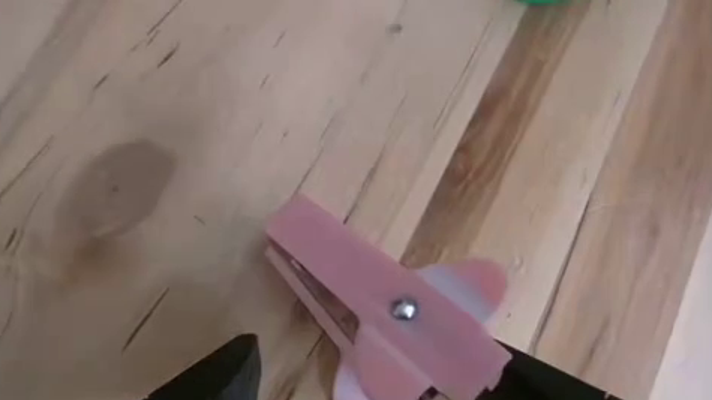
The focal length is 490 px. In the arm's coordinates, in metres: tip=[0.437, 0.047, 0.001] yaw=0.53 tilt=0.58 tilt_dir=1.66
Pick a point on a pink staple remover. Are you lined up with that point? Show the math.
Pink staple remover: at (391, 318)
Where the gripper would land: (369, 351)
Offset right in the picture ≈ -0.005 m, after correcting for the viewing angle (in raw pixels, the point is right of the landing spot)
Offset up in the picture ≈ 0.006 m
Picture right, in the arm's axes = (cos(yaw), sin(yaw)) = (cos(0.53), sin(0.53)) = (0.863, 0.506)
Picture up, in the arm's axes = (-sin(yaw), cos(yaw)) = (-0.506, 0.863)
Move = offset right × picture right + offset up × picture up = -0.005 × (0.863, 0.506) + 0.006 × (-0.506, 0.863) = (-0.007, 0.003) m
Goal = tip + move = (0.437, 0.047) + (-0.007, 0.003) = (0.430, 0.050) m
Length of the move = √((-0.007)² + 0.003²) = 0.008 m
Lined up (within 0.02 m)? 0.008 < 0.02, so yes
